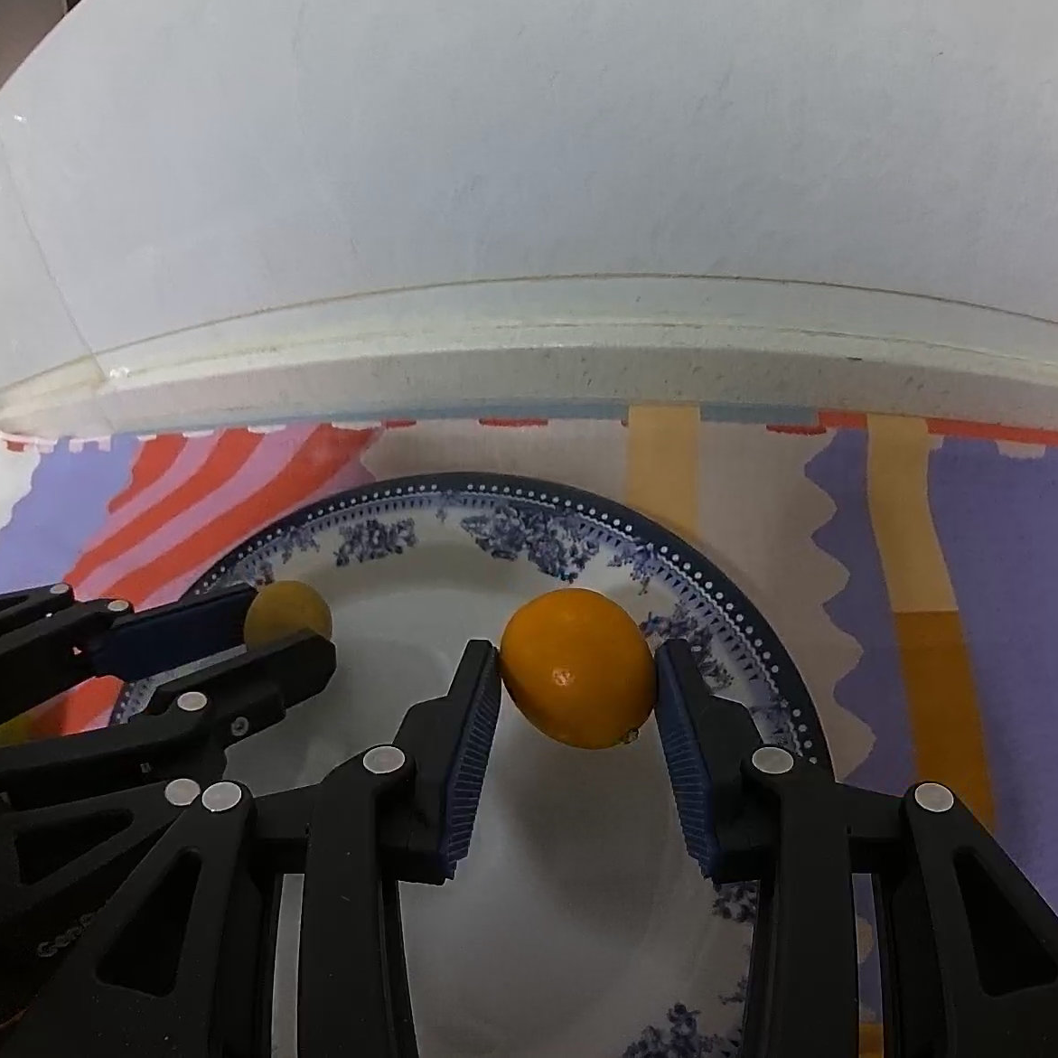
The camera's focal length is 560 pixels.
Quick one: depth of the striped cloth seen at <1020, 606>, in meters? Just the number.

0.141

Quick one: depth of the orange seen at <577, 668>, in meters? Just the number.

0.107

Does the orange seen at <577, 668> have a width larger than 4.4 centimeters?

No

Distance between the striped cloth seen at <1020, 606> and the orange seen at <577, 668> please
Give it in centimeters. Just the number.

15.2

